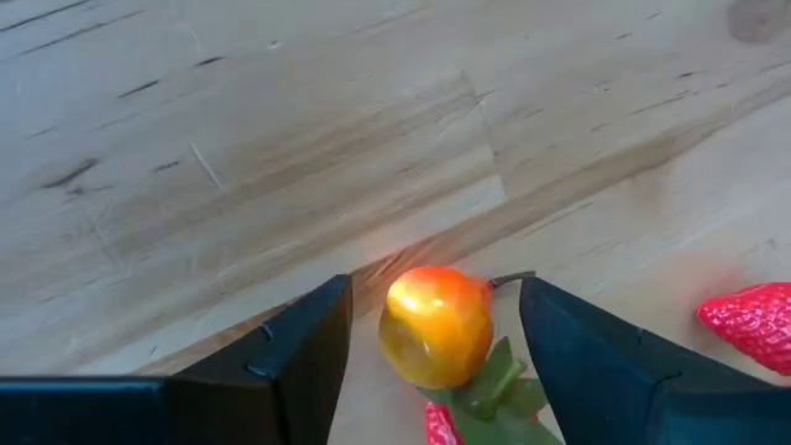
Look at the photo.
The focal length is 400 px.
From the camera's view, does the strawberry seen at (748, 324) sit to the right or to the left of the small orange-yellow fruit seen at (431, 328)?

right

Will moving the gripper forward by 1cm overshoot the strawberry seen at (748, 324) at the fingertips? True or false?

false

